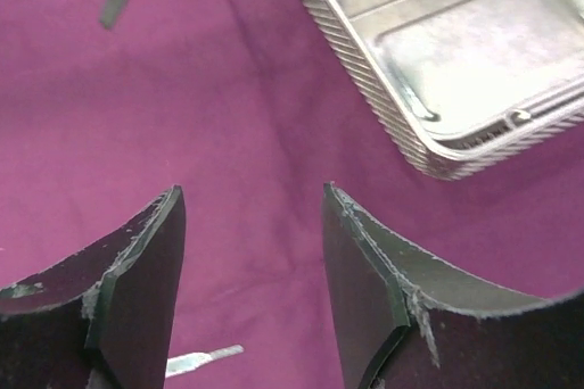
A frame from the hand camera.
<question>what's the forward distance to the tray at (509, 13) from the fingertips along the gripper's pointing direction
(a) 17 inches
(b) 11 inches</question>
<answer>(b)</answer>
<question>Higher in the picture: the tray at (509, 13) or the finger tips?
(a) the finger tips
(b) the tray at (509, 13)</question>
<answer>(b)</answer>
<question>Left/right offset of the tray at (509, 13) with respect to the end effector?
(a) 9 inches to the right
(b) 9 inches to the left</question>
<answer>(a)</answer>
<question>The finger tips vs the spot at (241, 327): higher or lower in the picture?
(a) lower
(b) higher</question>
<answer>(b)</answer>
